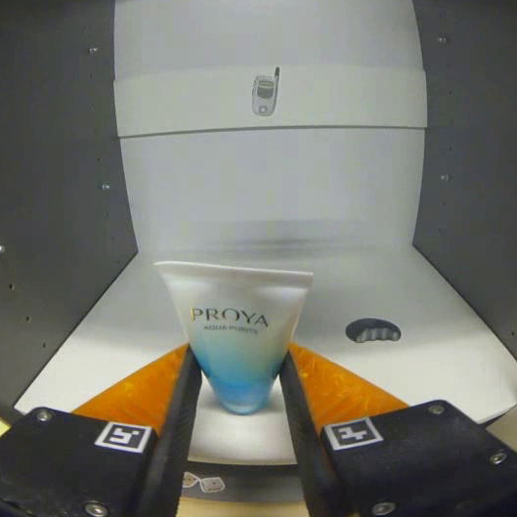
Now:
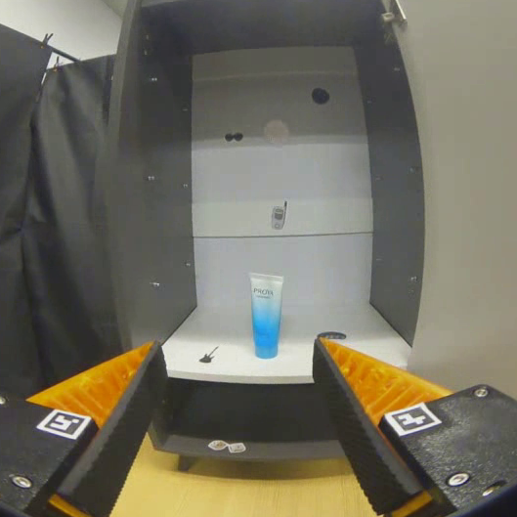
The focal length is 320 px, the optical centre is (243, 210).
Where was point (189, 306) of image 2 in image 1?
[117, 257]
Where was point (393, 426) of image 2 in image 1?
on the gripper
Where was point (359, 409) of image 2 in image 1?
on the gripper
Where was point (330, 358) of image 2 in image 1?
on the gripper
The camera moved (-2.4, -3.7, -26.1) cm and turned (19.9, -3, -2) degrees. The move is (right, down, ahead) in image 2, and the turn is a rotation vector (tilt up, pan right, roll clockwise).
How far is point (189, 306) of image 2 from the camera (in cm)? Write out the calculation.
Match in image 1: (117, 257)
Lens distortion: too large to triangulate
Estimated depth ≈ 58.8 cm
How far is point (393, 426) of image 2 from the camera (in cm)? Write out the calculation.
Match in image 1: it moves with the camera, so can't triangulate
Estimated depth ≈ 6.0 cm
